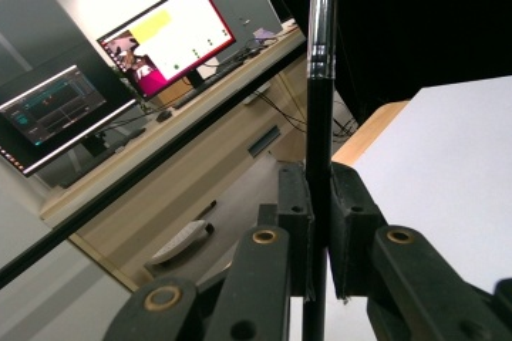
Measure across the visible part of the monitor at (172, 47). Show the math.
Real span: about 60.8 cm
Opposite edges: (125, 76), (221, 18)
Apparent span = sqrt((221 - 125)^2 + (76 - 18)^2) = 112 px
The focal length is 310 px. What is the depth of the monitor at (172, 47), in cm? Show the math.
Distance from the camera = focal length * real span / apparent span = 310 * 60.8 / 112 = 168.3 cm
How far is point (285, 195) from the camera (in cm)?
8.8
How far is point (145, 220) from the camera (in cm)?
134.9
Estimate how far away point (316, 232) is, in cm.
9.5
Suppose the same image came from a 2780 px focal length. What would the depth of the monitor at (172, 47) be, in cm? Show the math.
Distance from the camera = focal length * real span / apparent span = 2780 * 60.8 / 112 = 1509.1 cm
